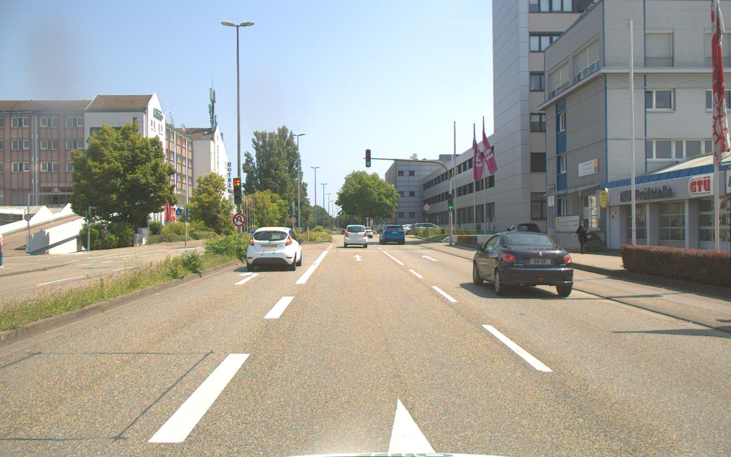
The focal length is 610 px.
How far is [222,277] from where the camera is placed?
18.2 meters

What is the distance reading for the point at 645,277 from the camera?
16.2 metres

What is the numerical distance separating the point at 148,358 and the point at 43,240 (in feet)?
182

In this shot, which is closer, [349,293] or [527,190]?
[349,293]

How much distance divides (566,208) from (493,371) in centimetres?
3916

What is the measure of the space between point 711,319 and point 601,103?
29094 millimetres

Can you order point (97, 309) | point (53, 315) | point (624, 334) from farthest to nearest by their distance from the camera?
1. point (97, 309)
2. point (53, 315)
3. point (624, 334)

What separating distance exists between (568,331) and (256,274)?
39.6ft

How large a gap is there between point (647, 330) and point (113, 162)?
51341 millimetres

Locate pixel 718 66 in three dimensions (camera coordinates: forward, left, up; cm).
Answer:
(1377, -778, 338)

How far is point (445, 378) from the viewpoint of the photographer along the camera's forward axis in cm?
622

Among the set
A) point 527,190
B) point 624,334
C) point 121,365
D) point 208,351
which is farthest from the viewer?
point 527,190

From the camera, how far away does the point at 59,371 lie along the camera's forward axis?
6.48 meters

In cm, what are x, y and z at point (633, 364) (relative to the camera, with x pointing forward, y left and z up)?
(684, -292, -148)

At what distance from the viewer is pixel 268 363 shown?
6887 millimetres

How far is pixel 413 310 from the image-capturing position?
11.1 meters

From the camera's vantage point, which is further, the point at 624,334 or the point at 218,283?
the point at 218,283

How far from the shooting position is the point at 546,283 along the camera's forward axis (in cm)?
1259

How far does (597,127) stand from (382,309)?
3012 cm

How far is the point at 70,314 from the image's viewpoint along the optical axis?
962 cm

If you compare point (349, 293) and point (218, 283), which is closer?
point (349, 293)

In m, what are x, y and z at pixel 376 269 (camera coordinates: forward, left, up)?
(21.05, -0.17, -1.47)

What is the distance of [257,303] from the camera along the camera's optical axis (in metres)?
12.2
